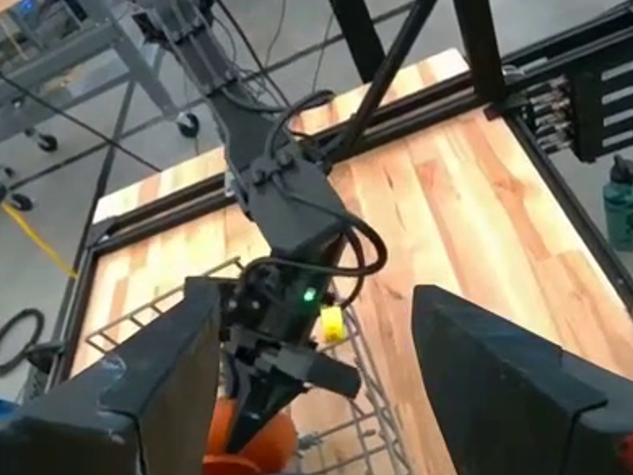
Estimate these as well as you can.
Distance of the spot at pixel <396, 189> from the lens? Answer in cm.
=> Approx. 78.3 cm
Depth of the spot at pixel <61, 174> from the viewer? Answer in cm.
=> Approx. 284.2 cm
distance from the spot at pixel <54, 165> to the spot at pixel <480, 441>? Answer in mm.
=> Approx. 3266 mm
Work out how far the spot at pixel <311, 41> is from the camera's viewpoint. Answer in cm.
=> Approx. 283.7 cm
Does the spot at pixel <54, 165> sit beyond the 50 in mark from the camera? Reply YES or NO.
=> YES
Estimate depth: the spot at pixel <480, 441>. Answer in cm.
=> Approx. 8.2 cm
